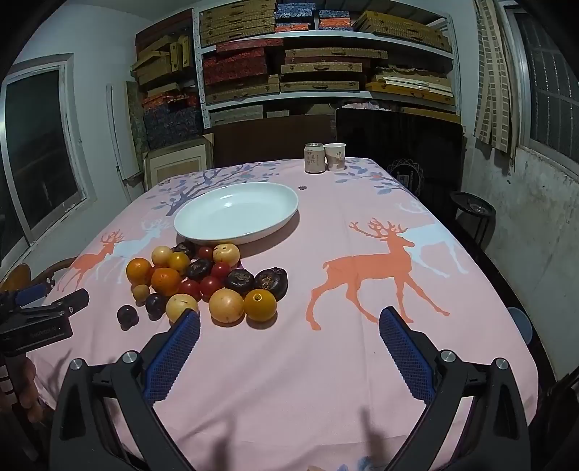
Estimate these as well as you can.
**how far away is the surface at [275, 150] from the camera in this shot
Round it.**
approx. 1.4 m

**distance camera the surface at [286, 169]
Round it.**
approx. 0.7 m

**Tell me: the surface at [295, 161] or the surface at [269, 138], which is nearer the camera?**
the surface at [295, 161]

